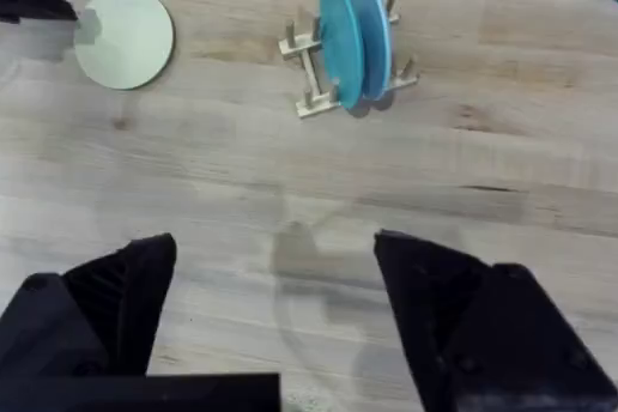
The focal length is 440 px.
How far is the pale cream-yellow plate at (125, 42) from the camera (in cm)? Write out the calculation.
Real size ≈ 11.6 cm
Edges: (74, 45), (174, 45)
Apparent size = 174 - 74 = 100 px
Distance = focal length · real size / apparent size = 440 · 11.6 / 100 = 51.0 cm
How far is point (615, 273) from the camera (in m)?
0.442
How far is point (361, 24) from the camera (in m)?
0.372
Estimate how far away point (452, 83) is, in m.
0.461
